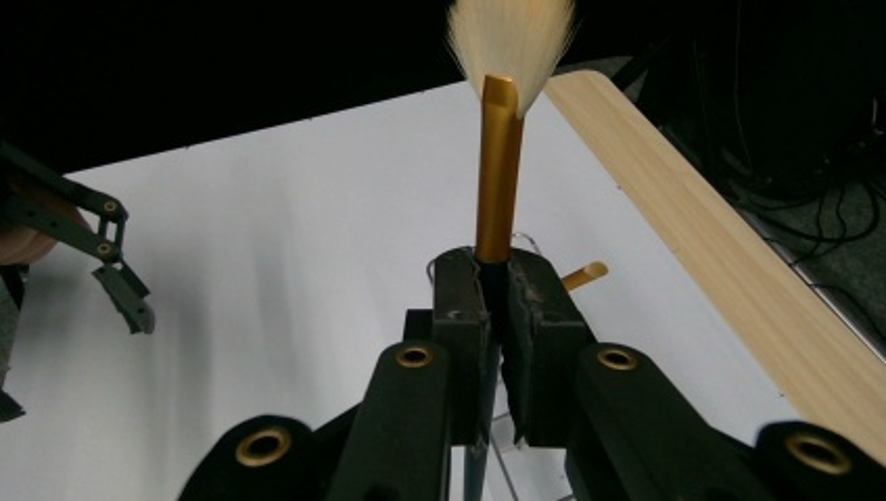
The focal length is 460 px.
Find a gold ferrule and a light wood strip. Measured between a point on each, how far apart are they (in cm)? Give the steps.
Gold ferrule: at (502, 126), depth ~ 8.2 cm
Light wood strip: at (813, 355), depth ~ 33.2 cm
Gap across the image ~ 28.1 cm
Depth gap = 33.2 - 8.2 = 25.0 cm
Total distance = sqrt(gap across the image**2 + depth gap**2) = sqrt(28.1**2 + 25.0**2) = 37.6 cm
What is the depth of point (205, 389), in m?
0.311
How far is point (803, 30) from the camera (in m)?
1.019
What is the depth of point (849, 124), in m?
1.093
